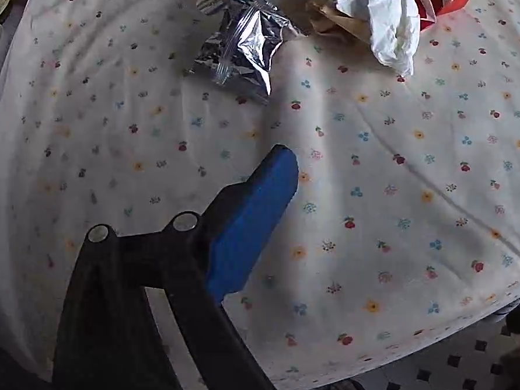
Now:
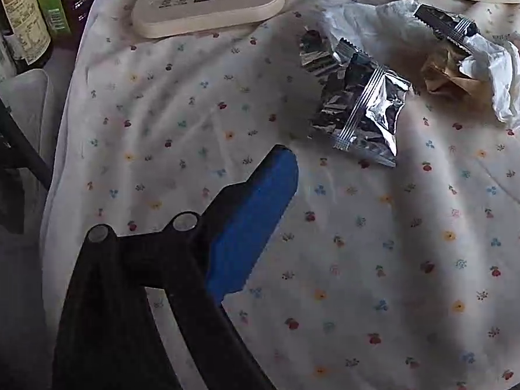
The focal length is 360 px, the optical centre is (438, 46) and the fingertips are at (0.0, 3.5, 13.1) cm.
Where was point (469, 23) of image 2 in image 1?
out of view
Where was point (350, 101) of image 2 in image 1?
[226, 36]
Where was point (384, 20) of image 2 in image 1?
out of view
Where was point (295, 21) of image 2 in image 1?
out of view
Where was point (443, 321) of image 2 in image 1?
[281, 266]
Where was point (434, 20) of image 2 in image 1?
out of view
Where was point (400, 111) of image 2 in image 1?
[278, 48]
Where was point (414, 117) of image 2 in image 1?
[296, 57]
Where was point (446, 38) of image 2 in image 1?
out of view
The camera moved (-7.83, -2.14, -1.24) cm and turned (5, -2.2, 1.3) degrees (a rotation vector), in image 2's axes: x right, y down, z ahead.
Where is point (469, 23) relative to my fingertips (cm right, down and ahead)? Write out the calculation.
In image 1: out of view, so can't triangulate
Estimated depth ~ 29.9 cm
Right of the camera = (x - centre x) * depth / focal length = (469 - 438) * 29.9 / 360 = 2.6 cm
Down from the camera = (y - centre y) * depth / focal length = (23 - 46) * 29.9 / 360 = -1.9 cm
From the fingertips = (right, down, depth) - fingertips = (2.6, -1.9, 29.9) - (0.0, 3.5, 13.1) = (2.6, -5.4, 16.8) cm
Between the fingers? no
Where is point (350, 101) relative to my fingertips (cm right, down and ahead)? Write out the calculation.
In image 1: (226, 36)
Lens distortion: too large to triangulate
Estimated depth ~ 23.2 cm
Right of the camera = (x - centre x) * depth / focal length = (350 - 438) * 23.2 / 360 = -5.7 cm
Down from the camera = (y - centre y) * depth / focal length = (101 - 46) * 23.2 / 360 = 3.5 cm
From the fingertips = (right, down, depth) - fingertips = (-5.7, 3.5, 23.2) - (0.0, 3.5, 13.1) = (-5.7, 0.0, 10.1) cm
Between the fingers? no
